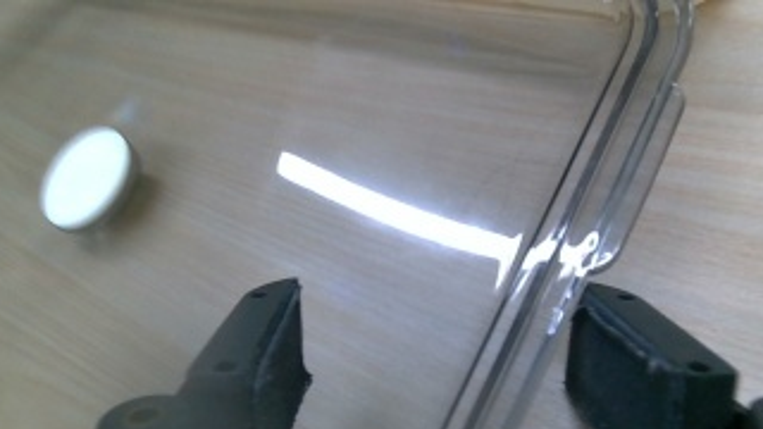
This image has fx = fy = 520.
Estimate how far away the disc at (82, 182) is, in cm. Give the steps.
True size: about 3.6 cm
Endpoints: (48, 217), (125, 139)
Size in the image = sqrt((125 - 48)^2 + (217 - 139)^2) = 110 px
Depth = focal length * true size / size in the image = 520 * 3.6 / 110 = 17.0 cm
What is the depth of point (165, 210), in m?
0.168
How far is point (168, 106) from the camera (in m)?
0.192
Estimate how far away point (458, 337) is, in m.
0.119
